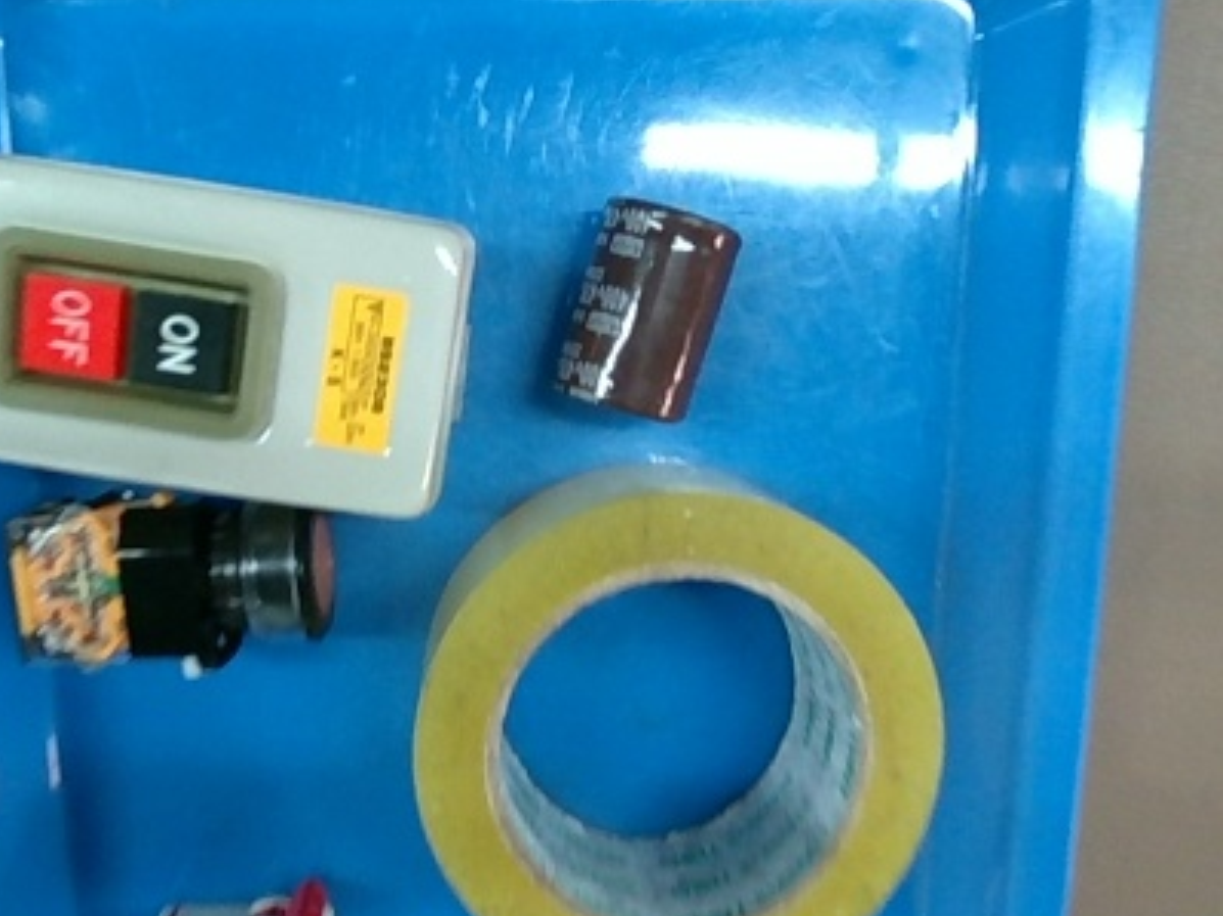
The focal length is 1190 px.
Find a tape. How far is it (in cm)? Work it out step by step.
Position in the image: (773, 883)
Edge pixels: (425, 691), (937, 786)
Span in the image = sqrt((937 - 425)**2 + (786 - 691)**2) = 521 px
True span ~ 10.9 cm
Distance from the camera = focal length * true span / span in the image = 1190 * 10.9 / 521 = 24.9 cm
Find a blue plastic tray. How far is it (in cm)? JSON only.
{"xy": [868, 50], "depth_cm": 25.7}
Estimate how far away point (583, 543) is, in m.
0.236
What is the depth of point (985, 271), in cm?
26.3
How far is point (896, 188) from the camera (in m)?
0.263
